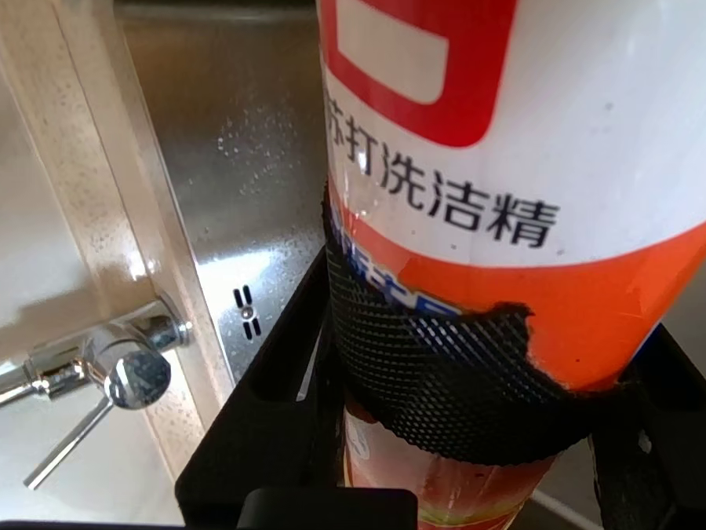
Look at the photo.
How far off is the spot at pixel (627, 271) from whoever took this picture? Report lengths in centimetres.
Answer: About 6.0 cm.
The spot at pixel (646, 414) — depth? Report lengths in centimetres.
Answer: Estimated at 7.8 cm.
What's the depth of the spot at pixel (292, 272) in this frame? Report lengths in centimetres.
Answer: Depth: 48.1 cm.
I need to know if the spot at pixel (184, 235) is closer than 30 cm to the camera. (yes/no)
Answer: no
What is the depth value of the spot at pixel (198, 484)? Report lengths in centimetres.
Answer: Roughly 7.5 cm.
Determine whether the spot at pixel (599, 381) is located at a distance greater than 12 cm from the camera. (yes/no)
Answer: no
